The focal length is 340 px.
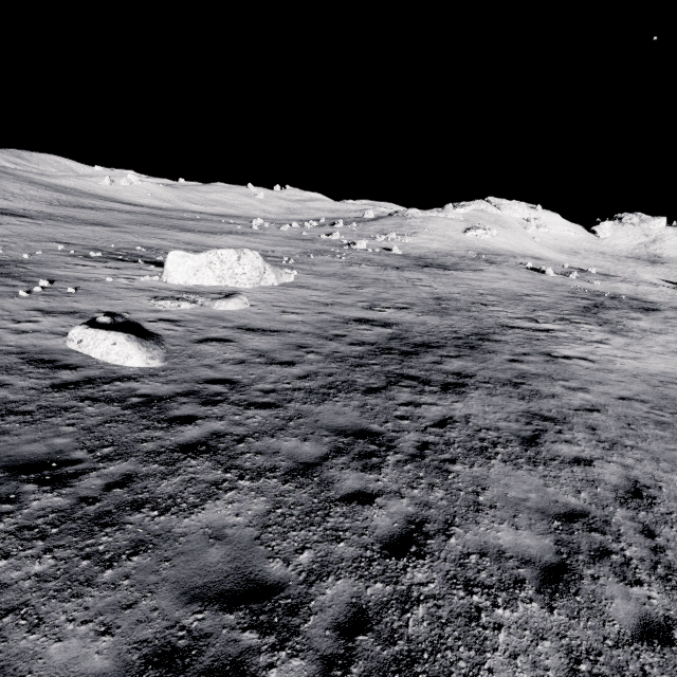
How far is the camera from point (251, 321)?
14625mm

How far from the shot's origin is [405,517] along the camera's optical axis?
5551mm

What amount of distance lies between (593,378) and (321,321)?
39.0ft

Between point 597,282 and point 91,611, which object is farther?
point 597,282

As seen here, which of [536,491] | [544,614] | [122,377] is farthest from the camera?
[122,377]

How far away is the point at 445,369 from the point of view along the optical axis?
12562 millimetres

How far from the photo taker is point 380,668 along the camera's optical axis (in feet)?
11.7

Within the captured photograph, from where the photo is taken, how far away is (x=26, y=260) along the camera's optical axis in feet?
59.6

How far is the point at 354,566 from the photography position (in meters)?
4.61

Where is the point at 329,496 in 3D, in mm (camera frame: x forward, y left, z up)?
(5762, 153, -2692)

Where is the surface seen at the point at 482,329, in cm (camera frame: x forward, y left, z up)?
(1906, -813, 51)

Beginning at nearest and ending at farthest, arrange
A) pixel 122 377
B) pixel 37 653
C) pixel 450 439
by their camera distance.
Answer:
pixel 37 653
pixel 450 439
pixel 122 377

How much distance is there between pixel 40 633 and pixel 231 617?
1849 millimetres

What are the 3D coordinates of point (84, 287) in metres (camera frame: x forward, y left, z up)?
(15.37, 11.55, 2.33)

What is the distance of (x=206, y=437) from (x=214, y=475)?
1169mm

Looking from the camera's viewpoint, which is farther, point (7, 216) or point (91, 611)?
point (7, 216)

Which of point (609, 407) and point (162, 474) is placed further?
point (609, 407)

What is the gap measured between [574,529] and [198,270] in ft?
61.9

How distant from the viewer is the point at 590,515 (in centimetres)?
628

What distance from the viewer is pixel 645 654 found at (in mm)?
4094

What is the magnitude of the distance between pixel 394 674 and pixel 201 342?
10235mm

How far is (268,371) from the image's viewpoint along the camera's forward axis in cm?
1016

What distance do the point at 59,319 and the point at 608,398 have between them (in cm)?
1951
